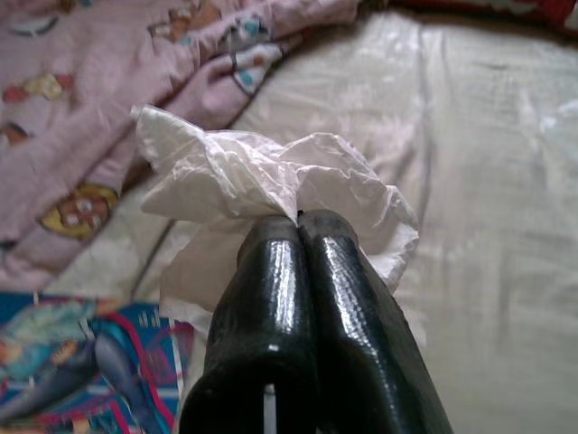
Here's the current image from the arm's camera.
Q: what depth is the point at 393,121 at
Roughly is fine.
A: 22 in.
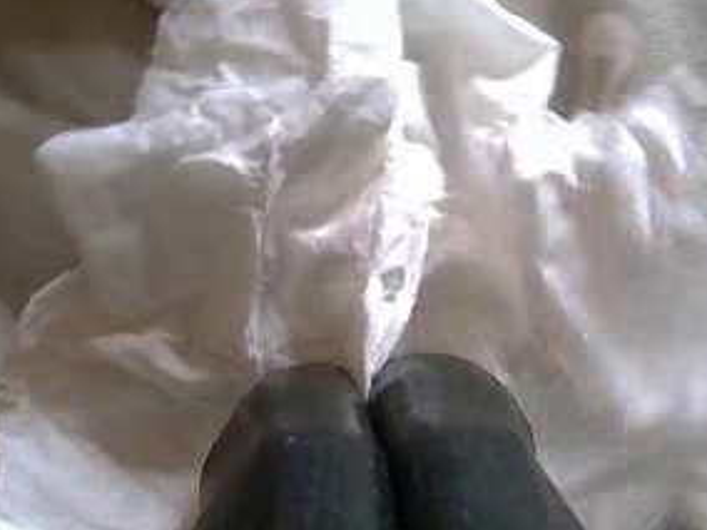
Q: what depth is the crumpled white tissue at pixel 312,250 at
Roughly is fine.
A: 4 in.
